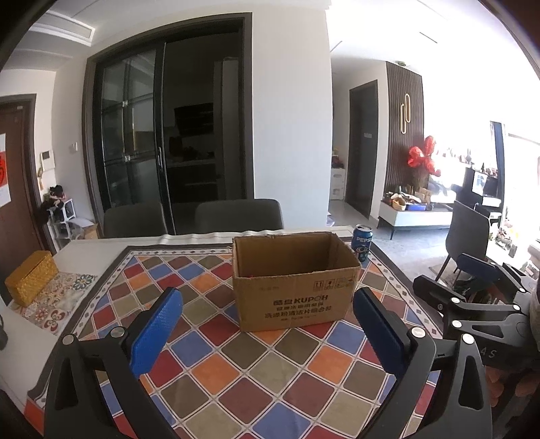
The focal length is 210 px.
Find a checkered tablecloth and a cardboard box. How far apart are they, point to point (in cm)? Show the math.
Checkered tablecloth: pixel (236, 371), depth ≈ 30.2 cm
Cardboard box: pixel (294, 287), depth ≈ 34.0 cm
Difference in the image plane ≈ 18.3 cm
Depth difference = 34.0 - 30.2 = 3.8 cm
Straight-line distance = sqrt(difference in the image plane^2 + depth difference^2) = sqrt(18.3^2 + 3.8^2) = 18.7 cm
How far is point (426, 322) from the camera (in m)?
0.351
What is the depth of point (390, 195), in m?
2.239
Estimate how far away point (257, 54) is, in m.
1.084
